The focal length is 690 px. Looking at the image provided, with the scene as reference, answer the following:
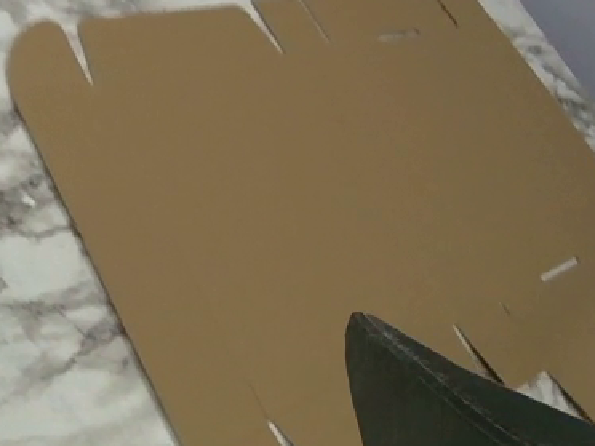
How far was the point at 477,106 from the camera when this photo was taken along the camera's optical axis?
692 mm

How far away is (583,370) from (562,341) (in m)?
0.026

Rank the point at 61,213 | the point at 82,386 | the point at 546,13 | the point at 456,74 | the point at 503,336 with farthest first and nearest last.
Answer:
the point at 546,13 → the point at 456,74 → the point at 503,336 → the point at 61,213 → the point at 82,386

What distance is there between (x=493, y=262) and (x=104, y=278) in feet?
1.082

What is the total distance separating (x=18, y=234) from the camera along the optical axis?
0.379 metres

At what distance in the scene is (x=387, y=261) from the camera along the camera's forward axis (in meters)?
0.526

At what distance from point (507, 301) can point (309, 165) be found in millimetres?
189

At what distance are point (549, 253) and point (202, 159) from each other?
0.324 metres

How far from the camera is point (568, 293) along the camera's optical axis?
61.9 centimetres

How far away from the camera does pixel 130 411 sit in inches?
14.36

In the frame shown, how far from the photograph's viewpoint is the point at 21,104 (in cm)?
42.2

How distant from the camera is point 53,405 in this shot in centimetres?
34.3

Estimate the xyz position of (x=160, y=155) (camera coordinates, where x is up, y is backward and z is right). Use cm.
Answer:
(4.5, -46.2, -9.3)

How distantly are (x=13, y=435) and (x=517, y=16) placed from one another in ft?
2.342

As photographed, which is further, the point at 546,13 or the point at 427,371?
the point at 546,13

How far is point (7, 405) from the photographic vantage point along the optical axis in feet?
1.083

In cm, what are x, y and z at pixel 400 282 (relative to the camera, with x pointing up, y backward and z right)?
(-4.3, -52.2, 7.2)

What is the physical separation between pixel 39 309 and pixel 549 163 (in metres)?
0.516

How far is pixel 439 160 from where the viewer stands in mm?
619

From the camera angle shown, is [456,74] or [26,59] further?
[456,74]

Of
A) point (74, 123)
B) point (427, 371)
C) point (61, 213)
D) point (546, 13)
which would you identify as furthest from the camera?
point (546, 13)

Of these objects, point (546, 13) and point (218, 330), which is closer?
point (218, 330)

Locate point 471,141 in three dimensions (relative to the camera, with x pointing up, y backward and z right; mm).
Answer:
(72, -658, 150)
